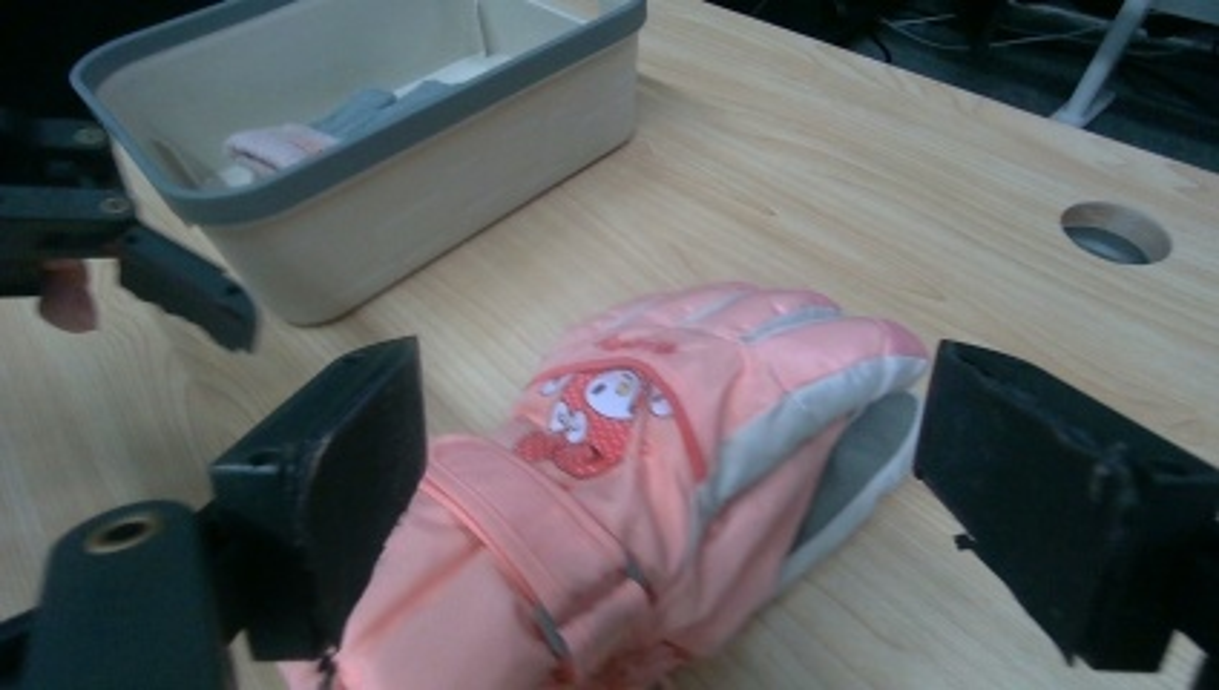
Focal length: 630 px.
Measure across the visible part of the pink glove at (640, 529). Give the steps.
Physical size ≈ 9.6 cm
Edge pixels: (527, 393), (729, 636)
Apparent size = sqrt((729 - 527)^2 + (636 - 393)^2) = 316 px
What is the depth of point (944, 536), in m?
0.23
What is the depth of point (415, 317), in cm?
31.6
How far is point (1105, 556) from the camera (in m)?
0.06
